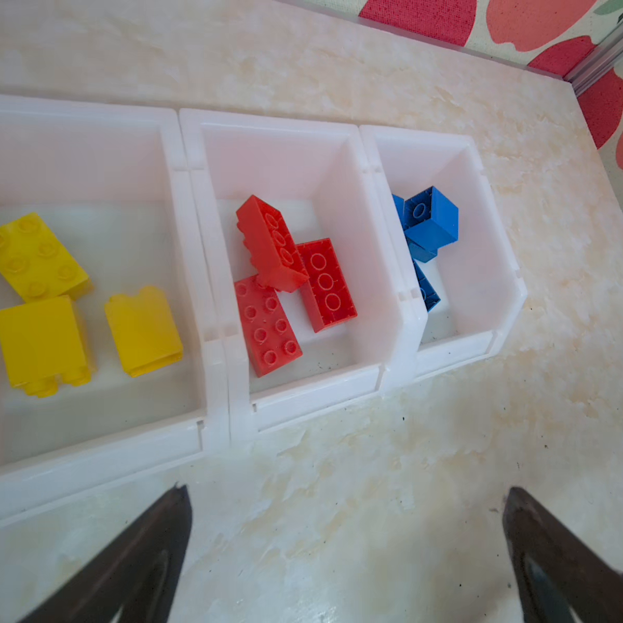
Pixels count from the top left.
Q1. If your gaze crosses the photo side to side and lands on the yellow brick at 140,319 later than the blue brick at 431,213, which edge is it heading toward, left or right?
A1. Left.

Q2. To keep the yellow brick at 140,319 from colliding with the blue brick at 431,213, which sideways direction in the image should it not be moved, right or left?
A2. Right.

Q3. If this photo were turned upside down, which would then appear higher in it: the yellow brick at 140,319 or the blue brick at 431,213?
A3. The yellow brick.

